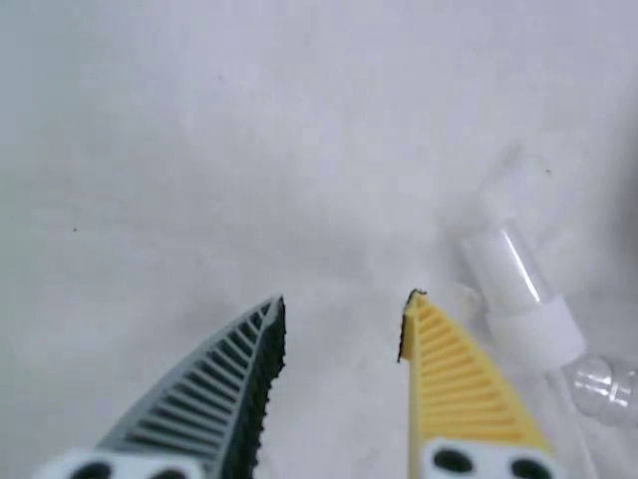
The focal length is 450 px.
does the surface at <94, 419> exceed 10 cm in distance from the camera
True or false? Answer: true
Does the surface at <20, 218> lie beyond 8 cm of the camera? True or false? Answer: true
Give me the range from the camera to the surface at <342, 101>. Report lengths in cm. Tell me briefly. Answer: Approximately 14.4 cm.
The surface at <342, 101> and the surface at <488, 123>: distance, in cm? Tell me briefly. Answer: It's about 4.7 cm.
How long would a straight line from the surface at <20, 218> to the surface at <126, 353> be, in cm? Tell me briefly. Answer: 5.4 cm or so.
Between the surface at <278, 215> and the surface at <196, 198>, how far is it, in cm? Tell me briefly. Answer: Looks like 2.7 cm.
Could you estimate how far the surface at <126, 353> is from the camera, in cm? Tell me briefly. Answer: It's roughly 14.9 cm from the lens.
